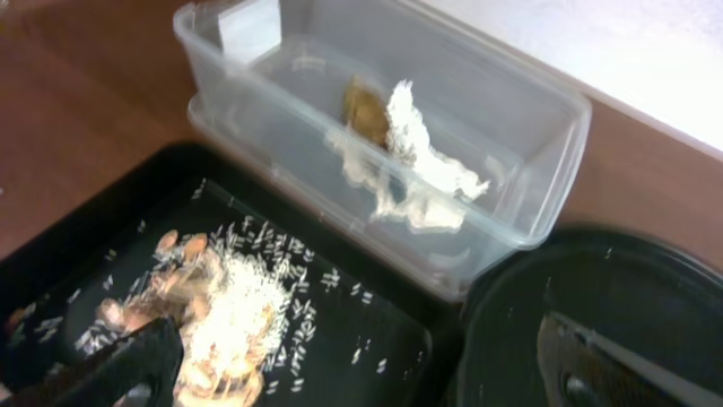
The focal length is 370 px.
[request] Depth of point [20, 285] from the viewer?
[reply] about 237 mm
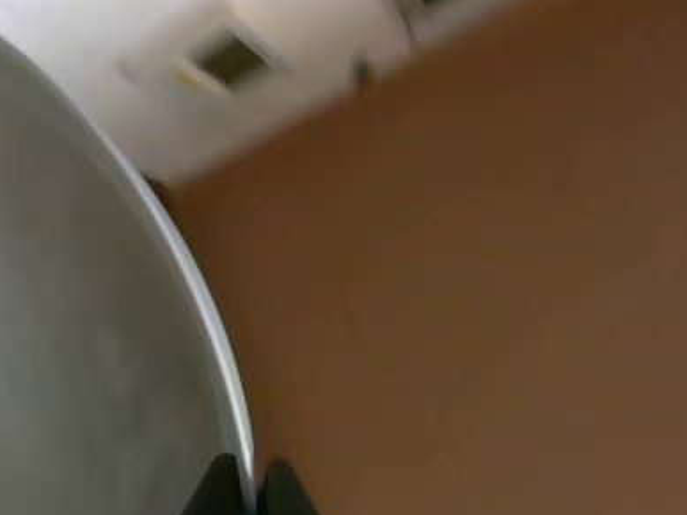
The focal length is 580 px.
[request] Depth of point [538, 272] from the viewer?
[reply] about 624 mm
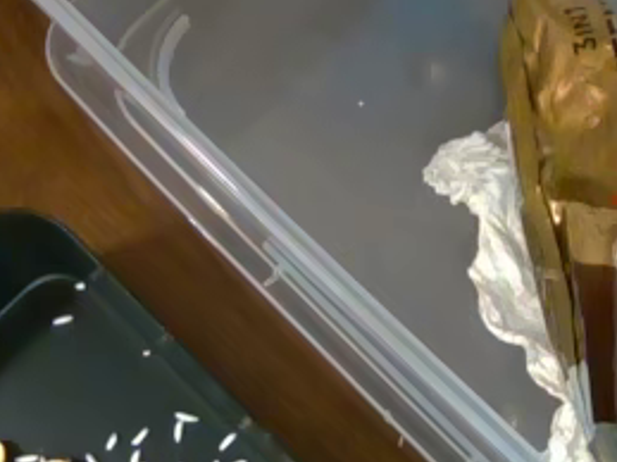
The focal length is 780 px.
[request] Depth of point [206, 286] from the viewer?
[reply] about 258 mm
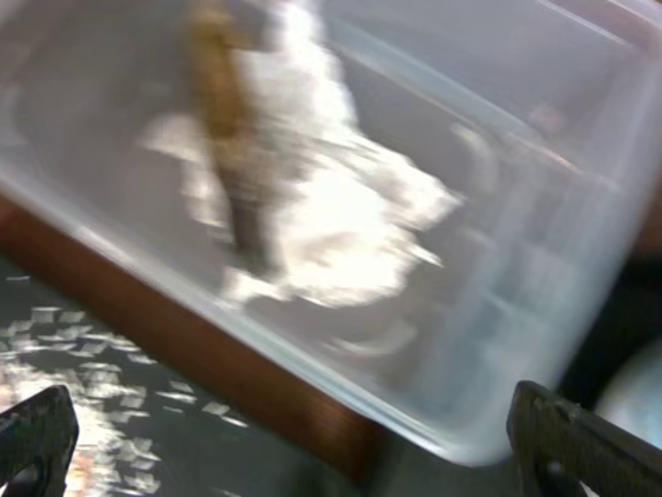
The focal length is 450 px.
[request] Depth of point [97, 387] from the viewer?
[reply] about 226 mm
